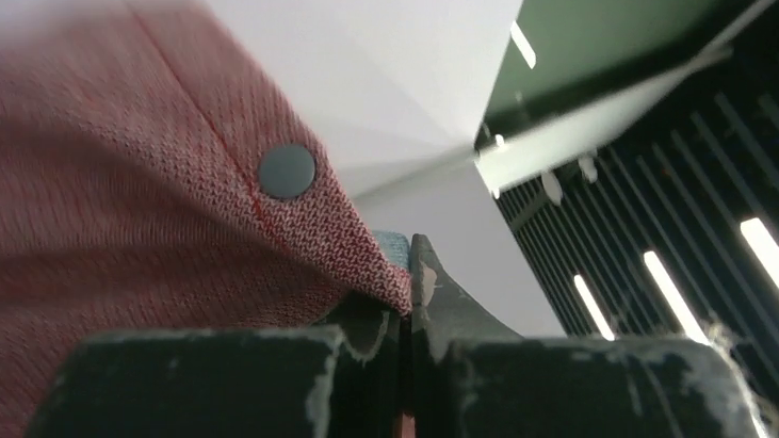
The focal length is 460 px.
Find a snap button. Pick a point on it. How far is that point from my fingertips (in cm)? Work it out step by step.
Where the fingertips would meet: pixel (407, 241), depth ≈ 14.9 cm
Snap button: pixel (288, 161), depth ≈ 10.2 cm
Forward = object depth - fingertip depth = 10.2 - 14.9 = -4.7 cm
Right of the fingertips ≈ -2.6 cm
Down from the fingertips ≈ -2.4 cm
Straight-line distance = √(forward² + right² + down²) = √((-4.7)² + (-2.6)² + (-2.4)²) = 5.9 cm
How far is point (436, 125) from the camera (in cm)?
80.4
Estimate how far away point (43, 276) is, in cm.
12.4
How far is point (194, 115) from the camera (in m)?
0.106
